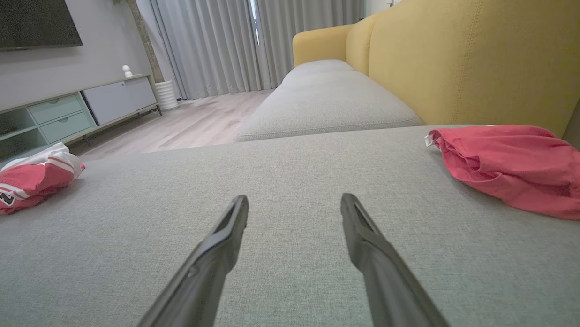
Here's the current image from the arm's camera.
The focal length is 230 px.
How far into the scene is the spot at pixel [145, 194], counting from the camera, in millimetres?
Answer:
328 mm.
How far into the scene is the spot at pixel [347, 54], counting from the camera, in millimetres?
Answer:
2528 mm.
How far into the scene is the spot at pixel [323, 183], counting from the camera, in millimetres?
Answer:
291 mm.
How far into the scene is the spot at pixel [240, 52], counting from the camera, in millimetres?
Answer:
3665 mm.
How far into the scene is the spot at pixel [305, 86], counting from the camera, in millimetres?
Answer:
1078 mm.
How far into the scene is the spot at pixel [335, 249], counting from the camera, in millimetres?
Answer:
202 mm.
